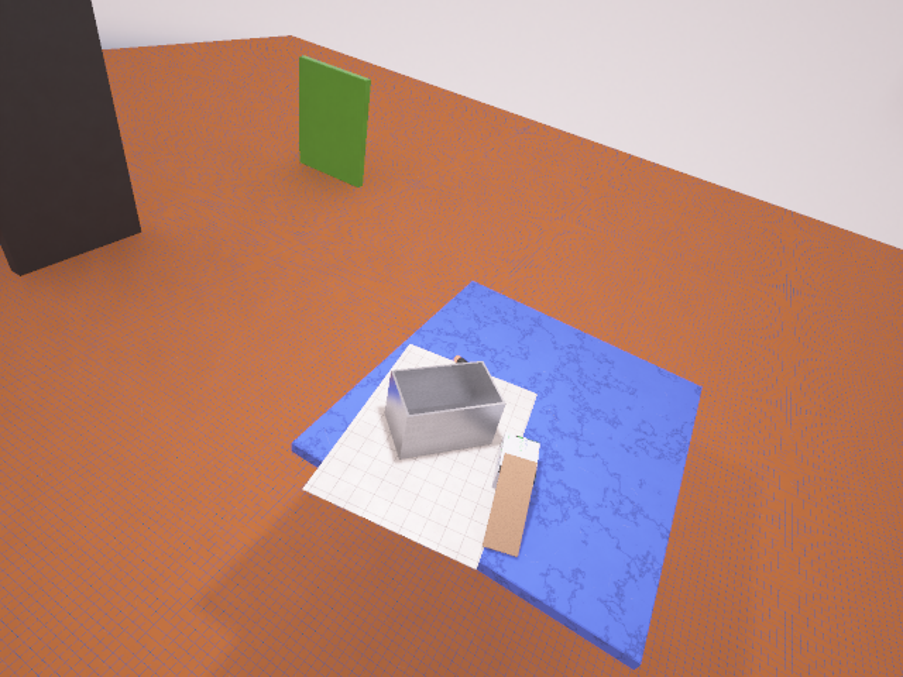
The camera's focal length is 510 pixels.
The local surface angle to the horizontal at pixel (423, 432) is 90°.
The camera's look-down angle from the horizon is 39°.
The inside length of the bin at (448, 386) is 17 centimeters.
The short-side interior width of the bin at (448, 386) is 10 centimeters.
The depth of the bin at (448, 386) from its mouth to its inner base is 11 centimeters.
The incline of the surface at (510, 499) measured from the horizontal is 24°.
